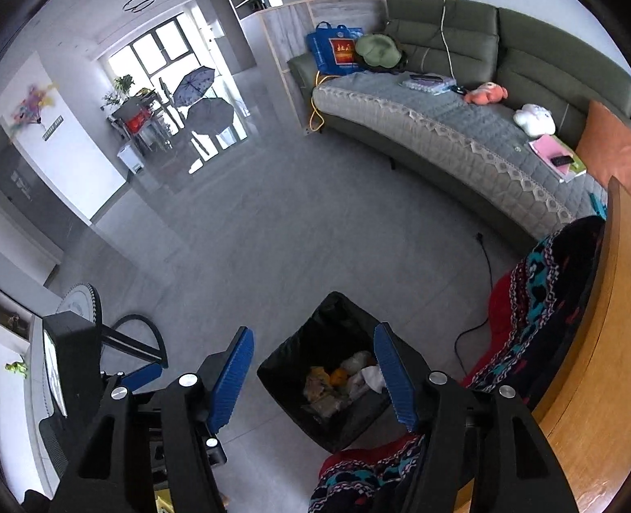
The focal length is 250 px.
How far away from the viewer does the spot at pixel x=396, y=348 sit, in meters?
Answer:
0.090 meters
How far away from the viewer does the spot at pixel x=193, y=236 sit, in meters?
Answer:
1.358 meters
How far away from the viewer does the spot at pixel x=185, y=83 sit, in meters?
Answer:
2.856 meters
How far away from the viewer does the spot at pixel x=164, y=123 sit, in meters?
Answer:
2.816 meters
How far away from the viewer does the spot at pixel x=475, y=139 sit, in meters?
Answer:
0.636 meters
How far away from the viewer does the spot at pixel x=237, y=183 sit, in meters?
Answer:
1.529 meters
